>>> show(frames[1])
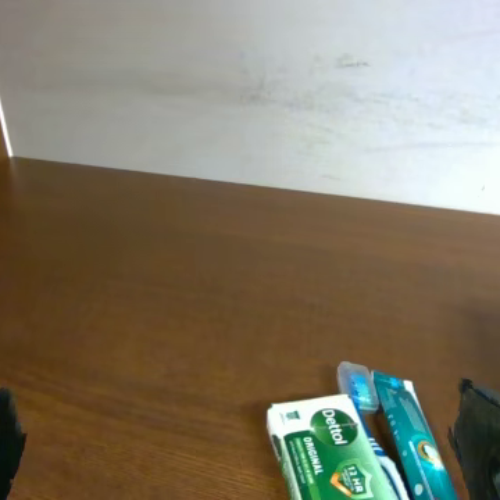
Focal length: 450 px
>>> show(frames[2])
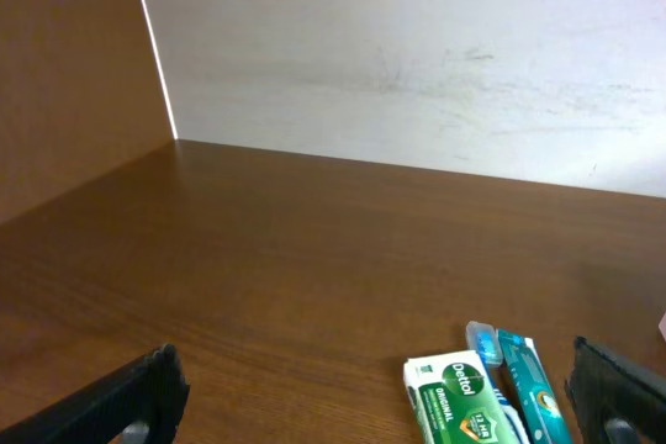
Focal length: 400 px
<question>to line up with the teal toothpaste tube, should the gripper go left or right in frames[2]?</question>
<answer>right</answer>
